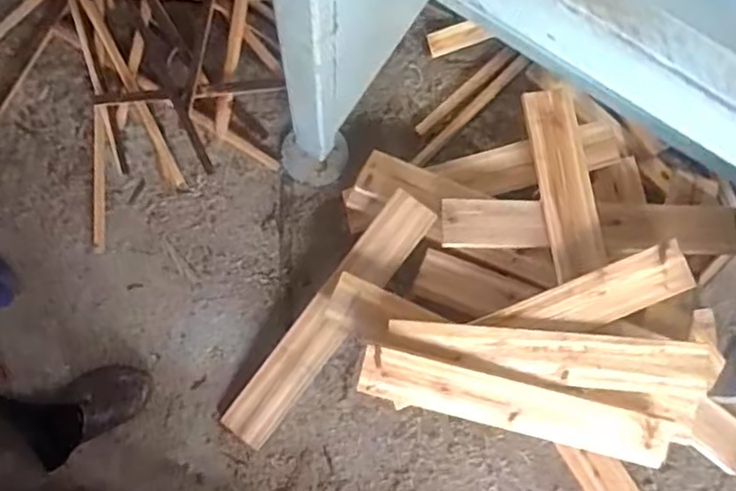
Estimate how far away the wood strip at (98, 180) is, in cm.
116.2
